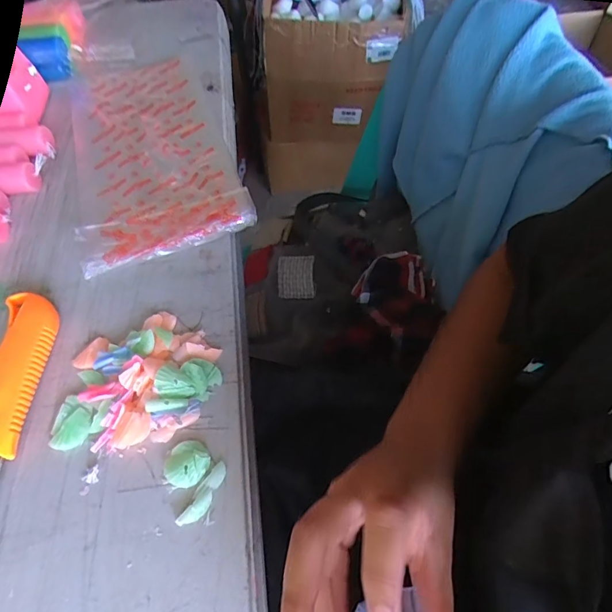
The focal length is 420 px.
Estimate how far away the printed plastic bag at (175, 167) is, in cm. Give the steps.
Edge pixels: (168, 58), (166, 255)
Actual size ≈ 21.3 cm
Size in the image = sqrt((168 - 166)^2 + (255 - 58)^2) = 197 px
Distance from the camera = focal length * actual size / size in the image = 420 * 21.3 / 197 = 45.4 cm
